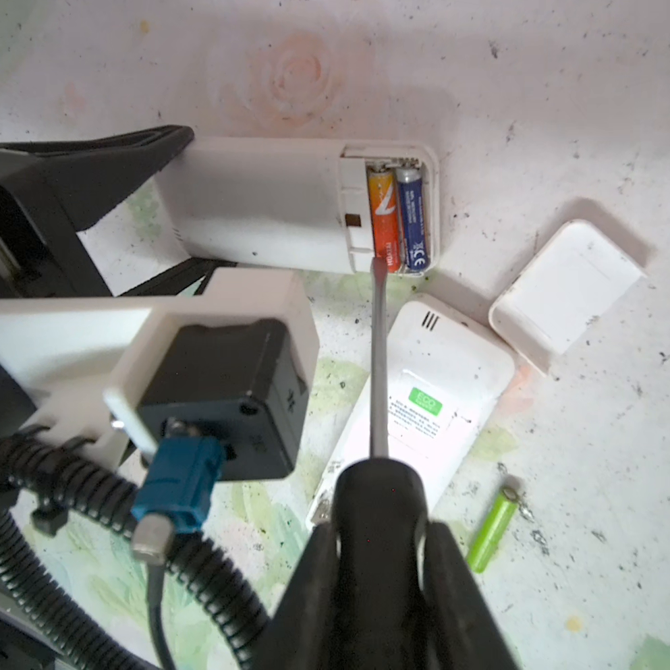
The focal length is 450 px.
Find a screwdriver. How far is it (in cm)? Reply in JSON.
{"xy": [380, 364], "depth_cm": 13.4}
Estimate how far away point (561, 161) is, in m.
0.182
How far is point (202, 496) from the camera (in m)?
0.095
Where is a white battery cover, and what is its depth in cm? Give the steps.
Position in the image: (566, 287)
Edge pixels: (529, 261), (590, 322)
Size in the image = sqrt((590 - 529)^2 + (322 - 261)^2) = 86 px
Actual size ≈ 3.5 cm
Depth = focal length * actual size / size in the image = 450 * 3.5 / 86 = 18.3 cm
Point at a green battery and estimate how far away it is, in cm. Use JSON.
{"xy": [492, 529], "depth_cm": 21.4}
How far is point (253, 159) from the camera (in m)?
0.185
